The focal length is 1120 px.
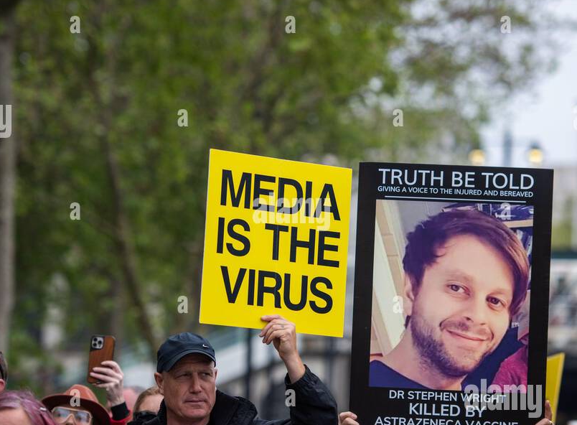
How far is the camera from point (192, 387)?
4.78 m

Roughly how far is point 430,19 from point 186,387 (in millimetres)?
17322

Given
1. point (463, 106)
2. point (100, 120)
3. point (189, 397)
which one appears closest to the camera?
point (189, 397)

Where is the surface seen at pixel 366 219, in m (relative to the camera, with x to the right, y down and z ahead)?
(0.36, 0.03, 5.13)

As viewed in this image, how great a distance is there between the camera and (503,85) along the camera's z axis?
22306 mm

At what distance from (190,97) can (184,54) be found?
155 centimetres

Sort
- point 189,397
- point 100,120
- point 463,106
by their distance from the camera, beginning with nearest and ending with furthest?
point 189,397 < point 100,120 < point 463,106

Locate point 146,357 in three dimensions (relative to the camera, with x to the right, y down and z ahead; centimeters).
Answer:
(-317, 322, 2489)

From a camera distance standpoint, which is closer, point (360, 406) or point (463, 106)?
point (360, 406)

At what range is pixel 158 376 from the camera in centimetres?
494

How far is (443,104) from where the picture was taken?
24555 millimetres

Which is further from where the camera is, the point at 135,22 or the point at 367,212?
the point at 135,22

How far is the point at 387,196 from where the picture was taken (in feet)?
16.8

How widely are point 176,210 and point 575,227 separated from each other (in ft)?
128

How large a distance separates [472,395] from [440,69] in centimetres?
1698

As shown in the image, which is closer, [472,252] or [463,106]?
[472,252]

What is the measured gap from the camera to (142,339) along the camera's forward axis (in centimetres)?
2290

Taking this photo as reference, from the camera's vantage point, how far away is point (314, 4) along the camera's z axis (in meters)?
17.9

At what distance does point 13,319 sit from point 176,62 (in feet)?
22.2

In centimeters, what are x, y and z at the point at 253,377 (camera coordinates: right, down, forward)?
(-74, 348, 2364)

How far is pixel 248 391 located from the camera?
698 inches

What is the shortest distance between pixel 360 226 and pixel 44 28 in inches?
530

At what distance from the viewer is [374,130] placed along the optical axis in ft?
80.5
